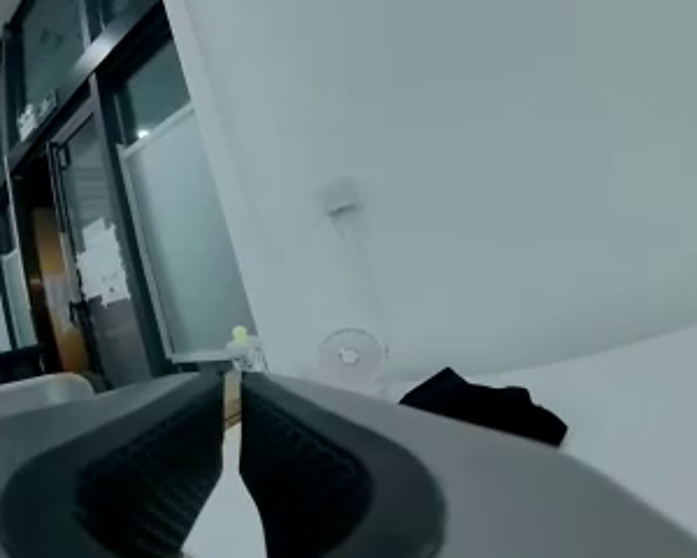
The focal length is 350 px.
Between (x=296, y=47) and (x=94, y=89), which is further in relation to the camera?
(x=94, y=89)

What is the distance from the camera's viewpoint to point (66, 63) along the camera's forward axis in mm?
1796

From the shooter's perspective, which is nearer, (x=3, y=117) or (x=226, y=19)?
(x=226, y=19)

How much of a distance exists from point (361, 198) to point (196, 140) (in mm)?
1051

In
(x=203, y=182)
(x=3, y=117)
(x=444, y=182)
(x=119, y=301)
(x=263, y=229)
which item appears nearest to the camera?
(x=444, y=182)

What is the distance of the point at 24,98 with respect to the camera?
2.185 meters

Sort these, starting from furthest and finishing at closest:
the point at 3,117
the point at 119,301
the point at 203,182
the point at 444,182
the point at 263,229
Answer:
the point at 3,117 → the point at 119,301 → the point at 203,182 → the point at 263,229 → the point at 444,182

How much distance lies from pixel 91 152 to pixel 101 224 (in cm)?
52.1

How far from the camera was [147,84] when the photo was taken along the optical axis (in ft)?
5.293

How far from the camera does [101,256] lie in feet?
6.124

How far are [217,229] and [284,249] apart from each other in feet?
2.217

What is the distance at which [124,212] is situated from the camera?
1.663m

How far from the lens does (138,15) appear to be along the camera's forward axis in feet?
4.305

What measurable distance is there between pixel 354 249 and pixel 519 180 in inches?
17.15

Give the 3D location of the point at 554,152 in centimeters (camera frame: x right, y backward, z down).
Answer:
(47.7, -75.7, -25.9)

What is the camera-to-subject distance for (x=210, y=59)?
98.0 cm

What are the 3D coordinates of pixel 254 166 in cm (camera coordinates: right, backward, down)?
(-27.9, -101.0, -34.4)

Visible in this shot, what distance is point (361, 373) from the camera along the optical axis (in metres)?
0.799

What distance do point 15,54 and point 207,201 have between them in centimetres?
347.5

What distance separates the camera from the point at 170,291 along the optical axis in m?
1.740

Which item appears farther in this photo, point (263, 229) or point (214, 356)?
point (214, 356)

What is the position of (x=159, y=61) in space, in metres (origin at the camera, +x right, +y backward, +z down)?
(-1.032, -1.546, -1.241)

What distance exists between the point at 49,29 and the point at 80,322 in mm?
2722
